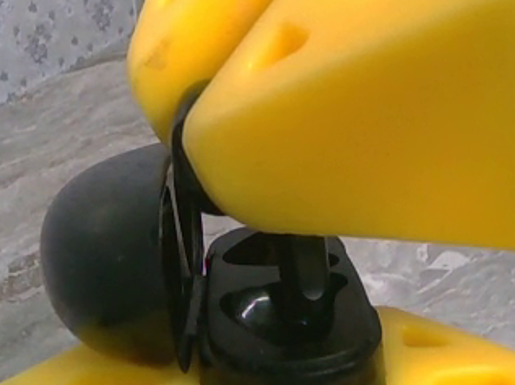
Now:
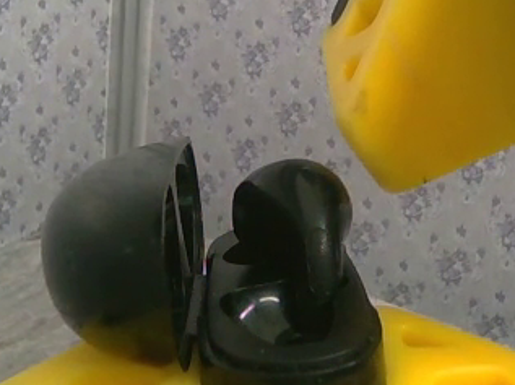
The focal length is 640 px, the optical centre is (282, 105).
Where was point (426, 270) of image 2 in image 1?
hidden
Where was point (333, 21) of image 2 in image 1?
moved
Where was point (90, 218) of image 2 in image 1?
on the gripper
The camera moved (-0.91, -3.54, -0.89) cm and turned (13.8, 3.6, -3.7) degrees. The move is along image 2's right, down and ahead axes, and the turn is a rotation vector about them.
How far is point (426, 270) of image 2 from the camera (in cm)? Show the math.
In image 1: hidden, so can't triangulate
Depth ~ 76.8 cm
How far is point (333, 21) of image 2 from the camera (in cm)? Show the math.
In image 1: it moved, so can't triangulate
Depth ~ 12.7 cm
